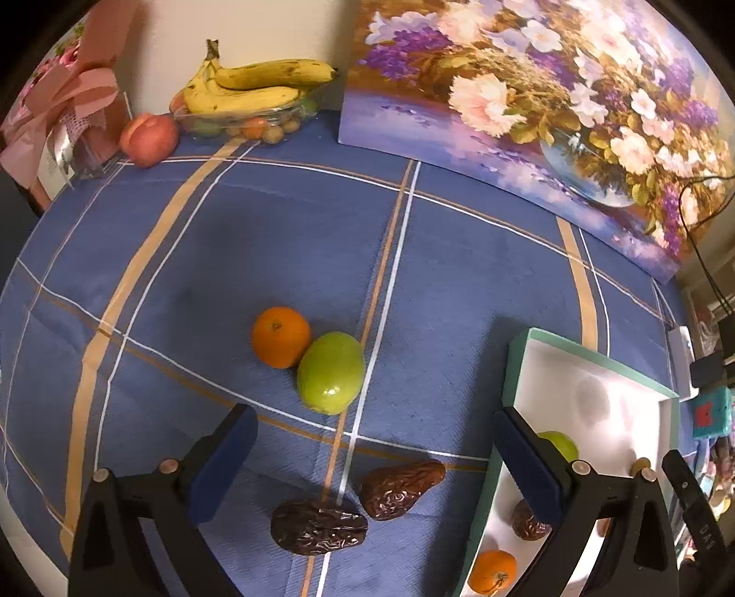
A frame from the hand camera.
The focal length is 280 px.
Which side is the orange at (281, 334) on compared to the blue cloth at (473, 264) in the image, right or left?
left

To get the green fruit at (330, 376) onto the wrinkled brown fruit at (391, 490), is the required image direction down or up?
down

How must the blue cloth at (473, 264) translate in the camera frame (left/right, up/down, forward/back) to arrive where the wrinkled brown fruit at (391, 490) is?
0.08 meters left / 0.14 meters down / 0.10 meters back

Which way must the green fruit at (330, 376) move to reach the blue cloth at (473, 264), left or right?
right

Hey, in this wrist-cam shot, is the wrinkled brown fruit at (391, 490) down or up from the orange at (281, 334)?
down

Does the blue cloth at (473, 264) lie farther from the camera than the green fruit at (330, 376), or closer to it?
farther

